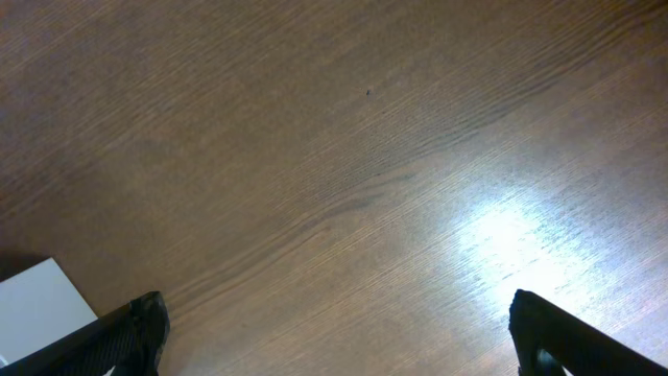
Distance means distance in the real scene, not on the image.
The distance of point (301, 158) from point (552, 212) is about twenty-seven centimetres.
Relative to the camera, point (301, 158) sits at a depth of thirty-three centimetres.
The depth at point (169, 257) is thirty-three centimetres.
